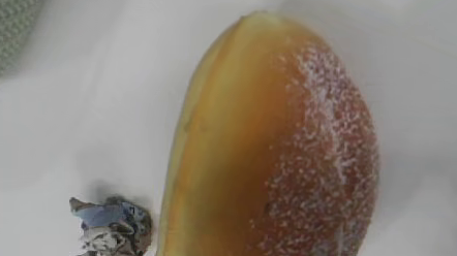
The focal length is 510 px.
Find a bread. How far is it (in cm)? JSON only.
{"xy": [269, 199], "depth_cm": 12.9}
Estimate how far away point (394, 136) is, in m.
0.169
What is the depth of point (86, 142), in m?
0.214
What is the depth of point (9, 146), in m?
0.230
